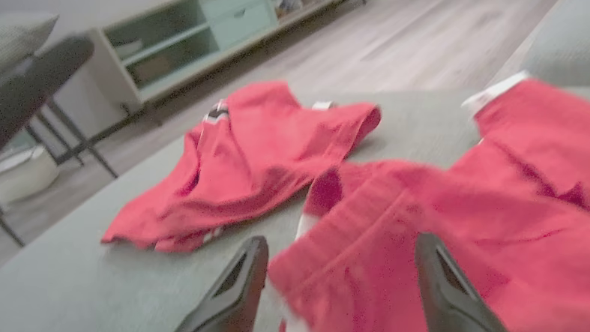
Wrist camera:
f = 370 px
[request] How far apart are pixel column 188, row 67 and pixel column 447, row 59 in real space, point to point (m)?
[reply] ~1.38 metres
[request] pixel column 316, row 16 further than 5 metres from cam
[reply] no
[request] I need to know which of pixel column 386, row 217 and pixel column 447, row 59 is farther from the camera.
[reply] pixel column 447, row 59
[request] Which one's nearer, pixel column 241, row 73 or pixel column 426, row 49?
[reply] pixel column 426, row 49
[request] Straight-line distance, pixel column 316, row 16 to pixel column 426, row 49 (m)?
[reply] ~1.66 metres
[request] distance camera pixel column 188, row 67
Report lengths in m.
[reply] ~2.18 metres
